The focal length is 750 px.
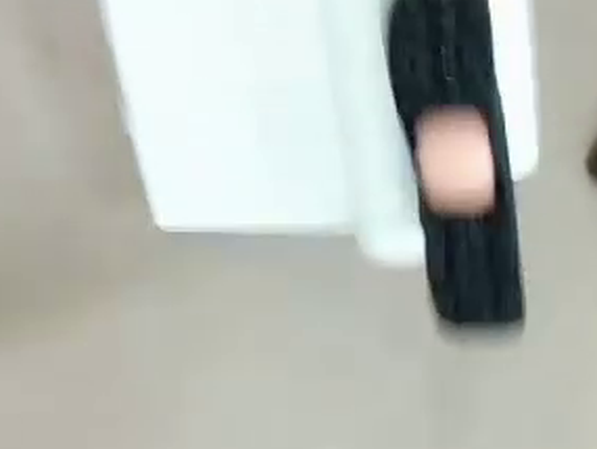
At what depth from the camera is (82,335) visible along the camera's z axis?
11.05 inches

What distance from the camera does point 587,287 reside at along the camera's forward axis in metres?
0.41

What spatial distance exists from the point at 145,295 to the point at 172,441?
0.07 meters

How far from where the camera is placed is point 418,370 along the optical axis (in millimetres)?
363

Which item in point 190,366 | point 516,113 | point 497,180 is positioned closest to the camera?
point 497,180

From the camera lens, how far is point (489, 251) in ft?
0.51

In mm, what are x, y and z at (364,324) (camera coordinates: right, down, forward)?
(30, 45, 340)

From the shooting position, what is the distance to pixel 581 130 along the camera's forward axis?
37.3 cm

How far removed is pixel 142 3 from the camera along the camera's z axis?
0.809 feet

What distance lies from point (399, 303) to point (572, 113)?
0.441ft

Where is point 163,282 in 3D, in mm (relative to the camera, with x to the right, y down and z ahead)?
(-53, 22, 291)

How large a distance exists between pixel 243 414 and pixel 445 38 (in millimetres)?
224

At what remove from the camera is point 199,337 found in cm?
30.4

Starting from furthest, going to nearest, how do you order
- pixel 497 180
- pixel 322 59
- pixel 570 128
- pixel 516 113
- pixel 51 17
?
pixel 570 128 → pixel 516 113 → pixel 51 17 → pixel 322 59 → pixel 497 180

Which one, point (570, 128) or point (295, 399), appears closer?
point (295, 399)

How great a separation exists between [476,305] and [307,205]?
0.10 meters

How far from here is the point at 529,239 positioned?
1.230 ft

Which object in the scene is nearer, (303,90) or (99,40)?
(303,90)

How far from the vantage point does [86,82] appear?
259 millimetres

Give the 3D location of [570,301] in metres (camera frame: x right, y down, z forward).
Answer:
(0.153, 0.041, 0.402)

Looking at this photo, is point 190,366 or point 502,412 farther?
point 502,412

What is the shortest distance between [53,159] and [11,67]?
1.43 inches

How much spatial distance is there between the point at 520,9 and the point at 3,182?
7.66 inches
